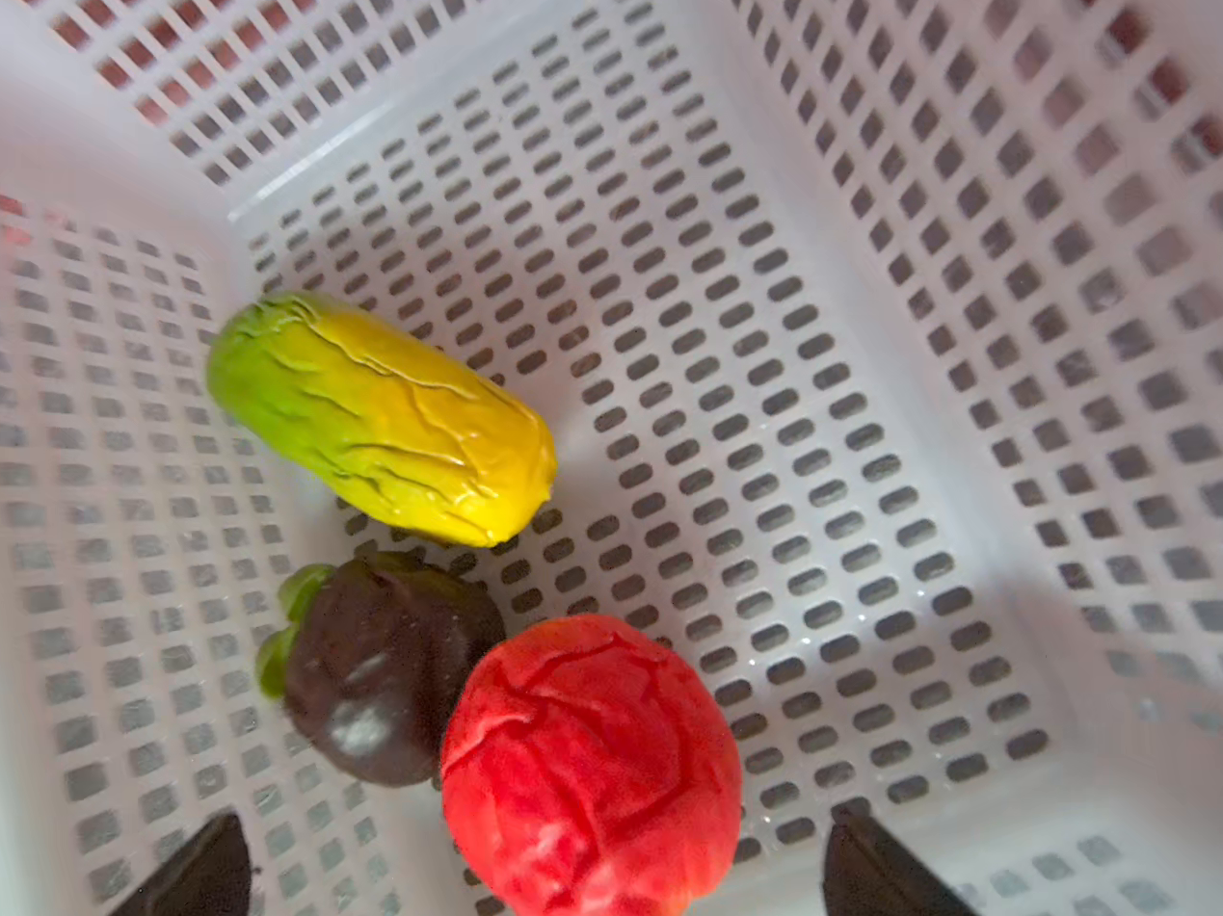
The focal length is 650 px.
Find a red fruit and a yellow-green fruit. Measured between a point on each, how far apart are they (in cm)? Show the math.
Red fruit: pixel (593, 778), depth ~ 14.1 cm
Yellow-green fruit: pixel (413, 437), depth ~ 17.4 cm
Gap in the image plane ~ 8.4 cm
Depth gap = 17.4 - 14.1 = 3.3 cm
Distance = sqrt(gap in the image plane**2 + depth gap**2) = sqrt(8.4**2 + 3.3**2) = 9.0 cm
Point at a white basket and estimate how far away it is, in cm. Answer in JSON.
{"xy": [869, 213], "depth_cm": 17.8}
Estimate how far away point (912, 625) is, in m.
0.18
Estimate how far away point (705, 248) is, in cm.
20.4
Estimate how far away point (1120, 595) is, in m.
0.15
